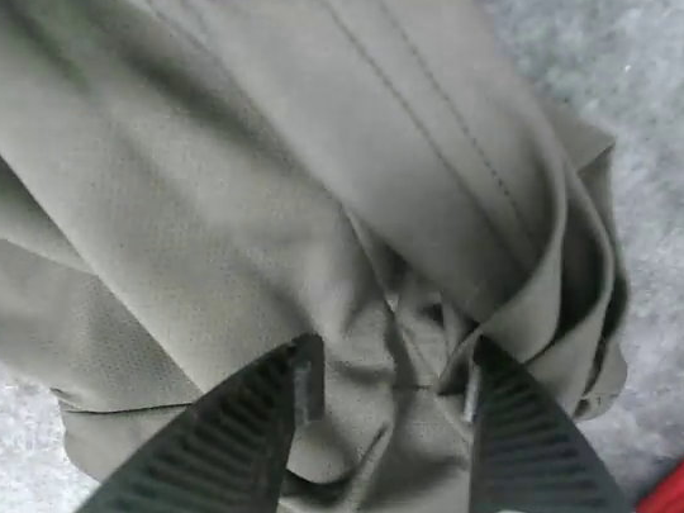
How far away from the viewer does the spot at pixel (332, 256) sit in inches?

Around 5.7 inches.

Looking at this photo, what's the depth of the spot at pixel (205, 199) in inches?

Around 5.4 inches.

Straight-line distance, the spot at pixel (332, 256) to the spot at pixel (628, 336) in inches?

Around 3.5 inches.

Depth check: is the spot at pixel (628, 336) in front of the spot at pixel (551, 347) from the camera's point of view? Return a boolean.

False

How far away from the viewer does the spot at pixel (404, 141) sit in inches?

Around 5.1 inches.

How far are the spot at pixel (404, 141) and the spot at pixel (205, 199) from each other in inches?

Around 1.9 inches.

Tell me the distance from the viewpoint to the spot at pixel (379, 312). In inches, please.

Around 6.0 inches.

